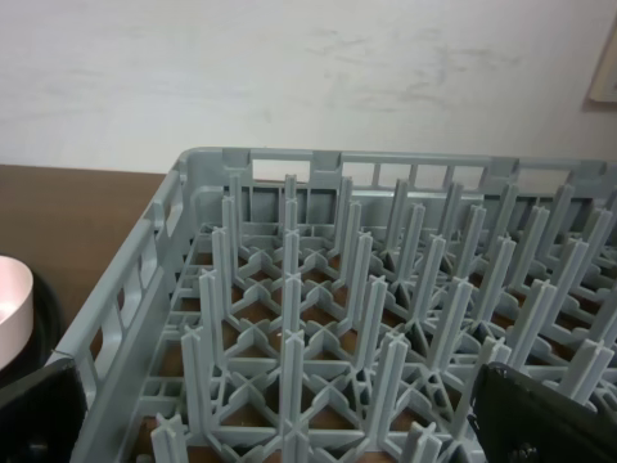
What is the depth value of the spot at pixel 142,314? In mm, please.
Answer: The spot at pixel 142,314 has a depth from the camera of 273mm.
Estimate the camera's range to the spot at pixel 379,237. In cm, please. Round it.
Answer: Relative to the camera, the spot at pixel 379,237 sits at a depth of 47cm.
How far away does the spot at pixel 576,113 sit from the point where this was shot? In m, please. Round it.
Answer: The depth of the spot at pixel 576,113 is 0.58m.
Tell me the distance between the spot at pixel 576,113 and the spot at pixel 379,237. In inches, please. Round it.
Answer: The vector from the spot at pixel 576,113 to the spot at pixel 379,237 has a length of 13in.
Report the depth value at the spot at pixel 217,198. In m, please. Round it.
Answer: The spot at pixel 217,198 sits 0.45m from the camera.
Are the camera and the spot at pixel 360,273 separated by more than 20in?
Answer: no
